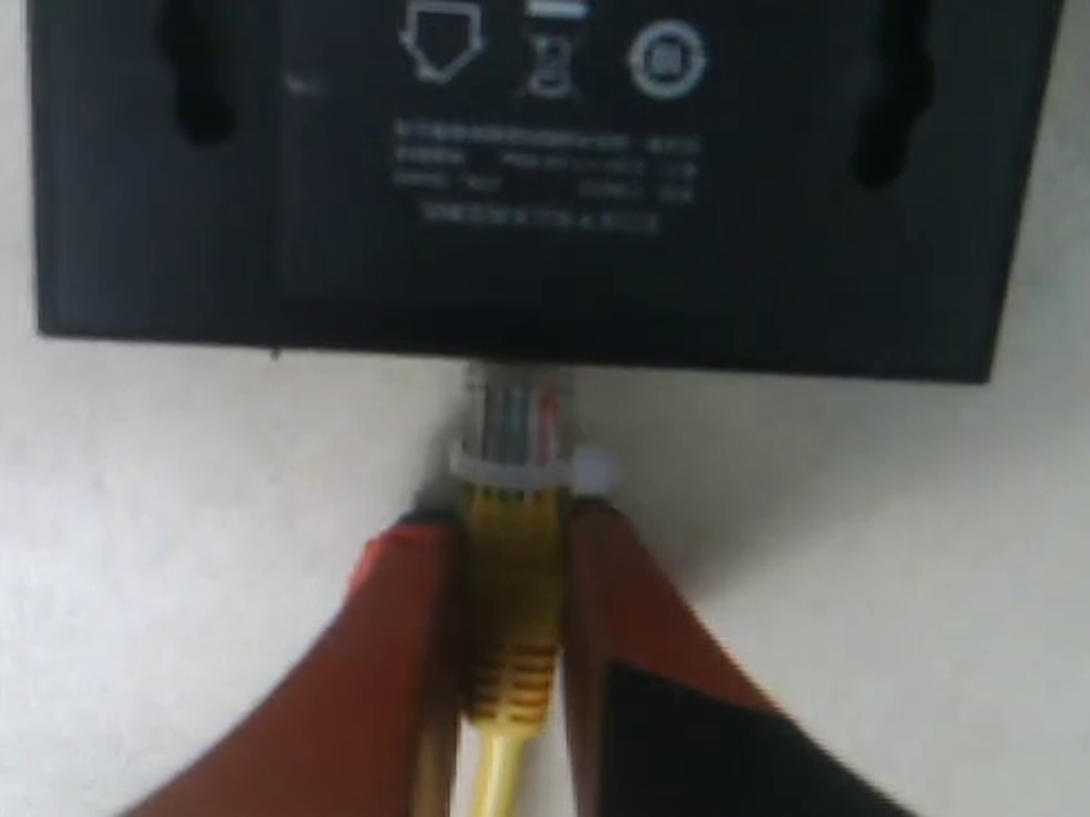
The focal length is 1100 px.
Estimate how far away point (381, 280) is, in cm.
9.0
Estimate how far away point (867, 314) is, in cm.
9.4
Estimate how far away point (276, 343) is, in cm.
9.2
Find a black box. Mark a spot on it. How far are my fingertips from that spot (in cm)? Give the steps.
Where the fingertips would meet: pixel (517, 591), depth ≈ 12.0 cm
Black box: pixel (668, 88), depth ≈ 8.8 cm
Ahead = object depth - fingertip depth = 8.8 - 12.0 = -3.2 cm
Right of the fingertips ≈ 1.1 cm
Down from the fingertips ≈ -4.8 cm
Distance = √(ahead² + right² + down²) = √((-3.2)² + 1.1² + (-4.8)²) = 5.9 cm
